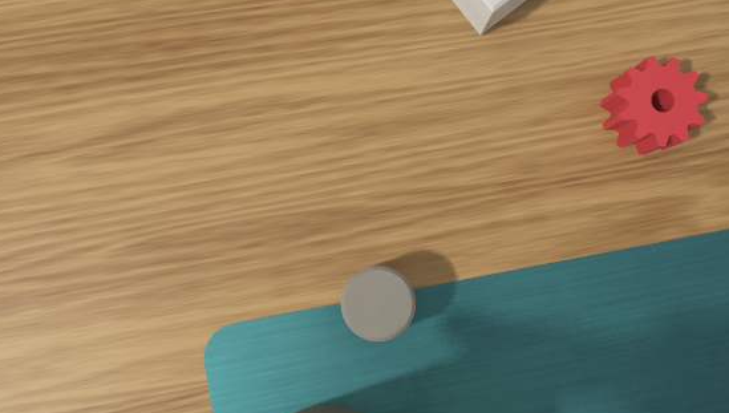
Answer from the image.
The vector from the cylinder at <377, 303> to the gear at <667, 98> has a length of 13.3 cm.
Measured from the camera, the surface at <523, 241> is 25.8 cm away.
Measured from the camera, the cylinder at <377, 303> is 22.8 cm away.
